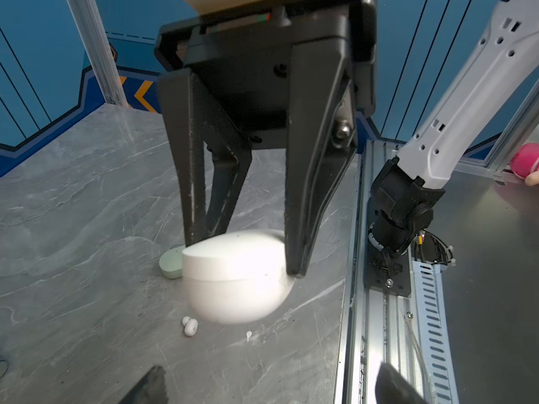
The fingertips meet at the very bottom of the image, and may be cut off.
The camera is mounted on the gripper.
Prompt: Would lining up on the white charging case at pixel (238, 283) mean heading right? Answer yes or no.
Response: no

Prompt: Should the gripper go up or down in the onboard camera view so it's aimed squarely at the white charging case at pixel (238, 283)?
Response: up

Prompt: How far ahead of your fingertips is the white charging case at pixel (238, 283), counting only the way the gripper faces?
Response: 1.3 cm

